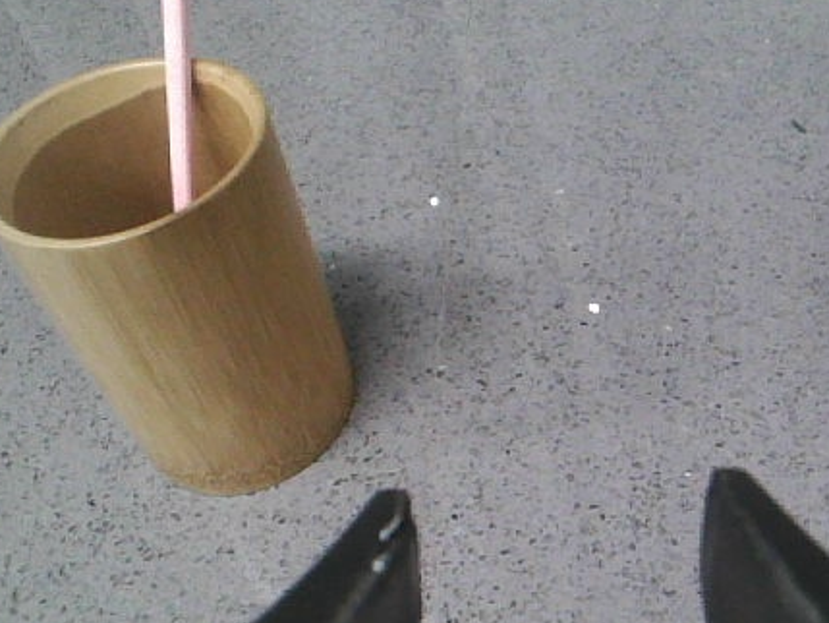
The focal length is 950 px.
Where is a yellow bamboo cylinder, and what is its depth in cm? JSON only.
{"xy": [196, 312], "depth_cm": 26.5}
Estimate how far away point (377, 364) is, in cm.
37.3
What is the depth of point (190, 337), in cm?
27.0
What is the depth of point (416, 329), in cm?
38.5
